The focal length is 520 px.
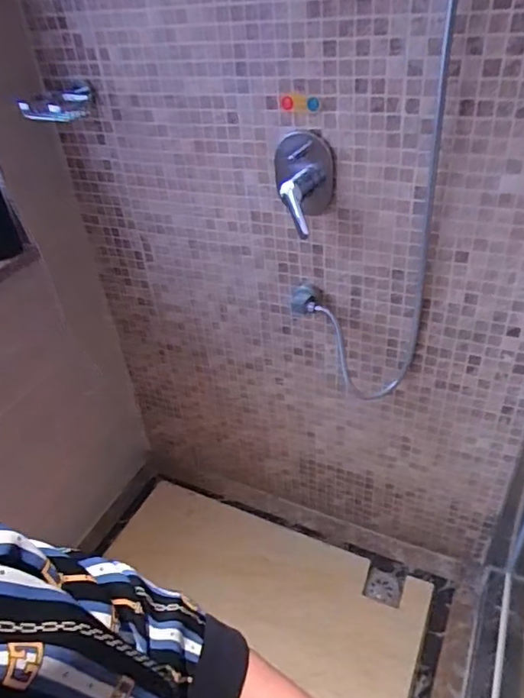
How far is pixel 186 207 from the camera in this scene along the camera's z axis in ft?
3.618

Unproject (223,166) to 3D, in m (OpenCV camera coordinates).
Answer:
(-0.075, -0.355, 1.008)

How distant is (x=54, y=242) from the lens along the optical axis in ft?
3.519

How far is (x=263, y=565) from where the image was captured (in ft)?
4.647

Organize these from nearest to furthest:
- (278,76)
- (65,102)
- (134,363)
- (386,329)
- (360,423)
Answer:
(278,76)
(65,102)
(386,329)
(360,423)
(134,363)

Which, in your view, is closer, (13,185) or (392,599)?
(13,185)

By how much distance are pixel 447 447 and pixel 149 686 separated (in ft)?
3.433

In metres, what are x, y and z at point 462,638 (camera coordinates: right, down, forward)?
(0.477, 0.688, 1.232)

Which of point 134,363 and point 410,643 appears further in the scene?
point 134,363

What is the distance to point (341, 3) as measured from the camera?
2.540 ft

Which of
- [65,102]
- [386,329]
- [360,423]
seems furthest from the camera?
[360,423]

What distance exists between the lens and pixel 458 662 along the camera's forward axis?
3.900 feet

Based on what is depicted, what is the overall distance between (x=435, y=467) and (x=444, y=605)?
14.21 inches

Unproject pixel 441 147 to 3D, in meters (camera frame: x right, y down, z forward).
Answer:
(0.293, -0.331, 0.847)

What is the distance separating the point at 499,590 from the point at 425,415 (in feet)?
1.479

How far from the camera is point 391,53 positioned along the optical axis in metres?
0.788

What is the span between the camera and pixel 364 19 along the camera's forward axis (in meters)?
0.775

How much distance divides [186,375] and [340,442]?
45.3 centimetres

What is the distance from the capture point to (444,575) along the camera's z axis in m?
1.375

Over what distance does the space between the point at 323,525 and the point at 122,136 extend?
46.44 inches

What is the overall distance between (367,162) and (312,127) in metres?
0.115

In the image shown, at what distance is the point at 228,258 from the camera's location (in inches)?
45.17

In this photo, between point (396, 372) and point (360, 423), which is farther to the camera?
point (360, 423)
